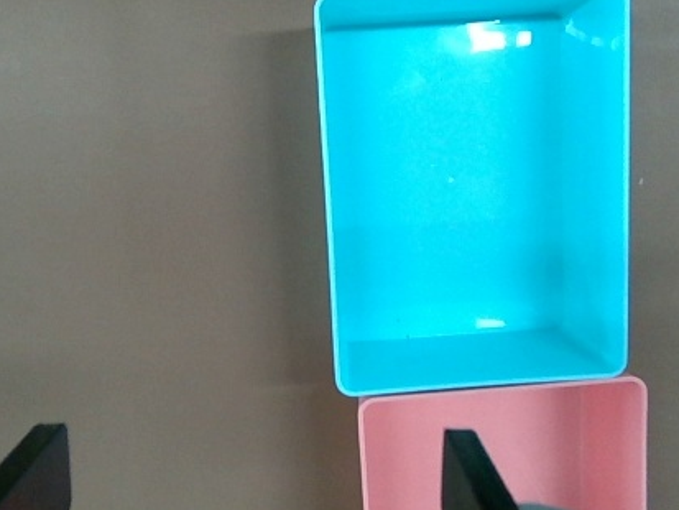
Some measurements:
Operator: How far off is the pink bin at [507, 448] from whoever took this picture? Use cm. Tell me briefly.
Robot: Looks like 65.0 cm.
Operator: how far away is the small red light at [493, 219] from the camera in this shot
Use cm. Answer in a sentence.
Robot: I don't see the small red light anywhere in the frame.
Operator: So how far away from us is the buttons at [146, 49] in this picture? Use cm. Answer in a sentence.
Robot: The camera can't see the buttons from here.
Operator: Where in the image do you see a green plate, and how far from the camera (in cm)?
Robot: I can't find the green plate in this picture.
